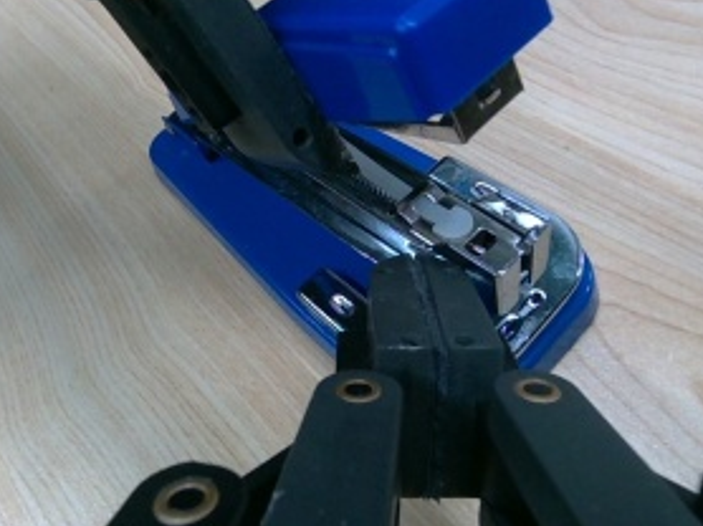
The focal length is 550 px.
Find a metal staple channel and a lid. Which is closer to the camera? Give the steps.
Metal staple channel: at (476, 233), depth ≈ 11.1 cm
Lid: at (398, 31), depth ≈ 6.1 cm
Comparison: 6.1 < 11.1
Closer to the camera: lid
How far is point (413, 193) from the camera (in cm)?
11.7
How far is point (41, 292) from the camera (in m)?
0.160
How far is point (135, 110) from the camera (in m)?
0.202
